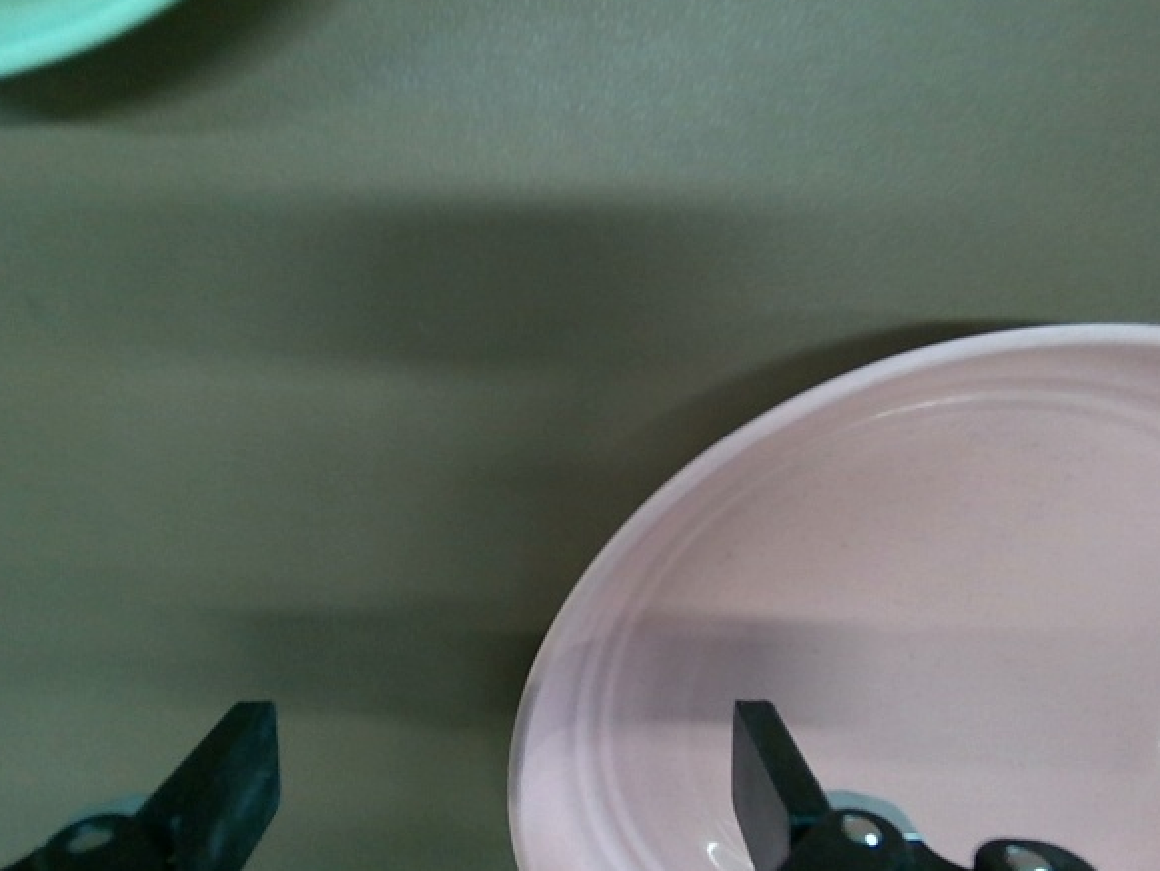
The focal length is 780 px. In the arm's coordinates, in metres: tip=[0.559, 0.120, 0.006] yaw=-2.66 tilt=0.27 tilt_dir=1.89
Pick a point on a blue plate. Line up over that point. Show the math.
Blue plate: pixel (0, 6)
Going straight down, the gripper lands at: (512, 678)
Gap right in the image ~ -0.077 m
Gap up in the image ~ 0.138 m
Image right, in the arm's axes = (cos(yaw), sin(yaw)) = (cos(-2.66), sin(-2.66)) = (-0.886, -0.463)
Image up, in the arm's axes = (-sin(yaw), cos(yaw)) = (0.463, -0.886)
Move = gap right * image right + gap up * image up = -0.077 * (-0.886, -0.463) + 0.138 * (0.463, -0.886) = (0.132, -0.087) m
New position = tip + move = (0.559, 0.120) + (0.132, -0.087) = (0.691, 0.033) m
Distance to move = sqrt(0.132**2 + (-0.087)**2) = 0.158 m
Lined up already (within 0.02 m)? 0.158 >= 0.02, so no
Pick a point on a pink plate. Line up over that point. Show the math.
Pink plate: pixel (929, 556)
Going straight down, the gripper lands at: (512, 678)
Gap right in the image ~ 0.088 m
Gap up in the image ~ 0.033 m
Image right, in the arm's axes = (cos(yaw), sin(yaw)) = (cos(-2.66), sin(-2.66)) = (-0.886, -0.463)
Image up, in the arm's axes = (-sin(yaw), cos(yaw)) = (0.463, -0.886)
Move = gap right * image right + gap up * image up = 0.088 * (-0.886, -0.463) + 0.033 * (0.463, -0.886) = (-0.063, -0.070) m
New position = tip + move = (0.559, 0.120) + (-0.063, -0.070) = (0.496, 0.050) m
Distance to move = sqrt((-0.063)**2 + (-0.070)**2) = 0.094 m
Lined up already (within 0.02 m)? 0.094 >= 0.02, so no
